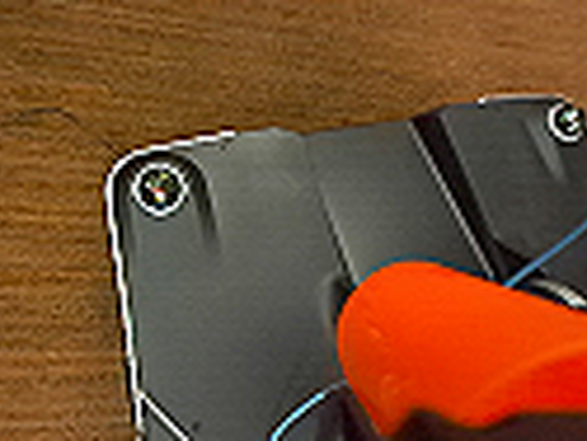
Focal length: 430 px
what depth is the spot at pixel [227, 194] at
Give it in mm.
453
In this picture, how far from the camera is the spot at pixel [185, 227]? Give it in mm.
431
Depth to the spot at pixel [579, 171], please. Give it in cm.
57.6
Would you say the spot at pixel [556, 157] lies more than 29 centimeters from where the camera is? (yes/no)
Yes.
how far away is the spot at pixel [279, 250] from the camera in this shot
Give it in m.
0.444
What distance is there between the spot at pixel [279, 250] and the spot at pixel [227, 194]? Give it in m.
0.082
